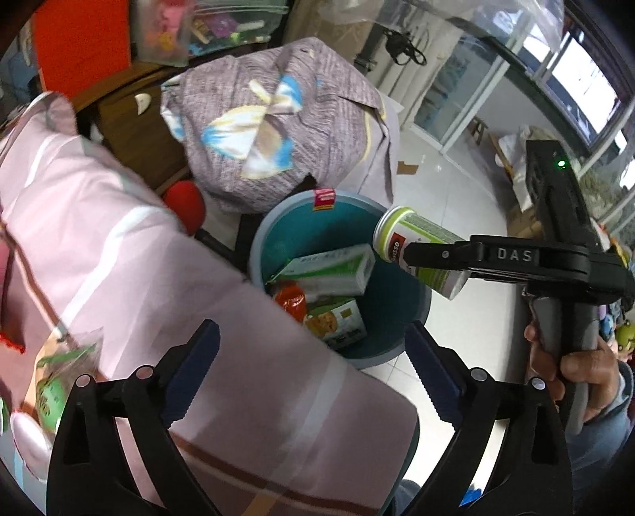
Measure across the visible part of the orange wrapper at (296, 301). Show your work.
Real span ≈ 5.0 cm
Opposite edges: (280, 288), (307, 311)
Span in pixels = sqrt((307 - 280)^2 + (311 - 288)^2) = 35 px
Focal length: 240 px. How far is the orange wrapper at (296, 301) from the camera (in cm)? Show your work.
Depth = focal length * real span / span in pixels = 240 * 5.0 / 35 = 34.3 cm
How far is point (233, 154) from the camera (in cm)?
28.4
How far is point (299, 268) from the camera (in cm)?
36.4
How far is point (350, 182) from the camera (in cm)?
42.3
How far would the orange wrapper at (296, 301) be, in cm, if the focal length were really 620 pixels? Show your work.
Depth = focal length * real span / span in pixels = 620 * 5.0 / 35 = 88.6 cm
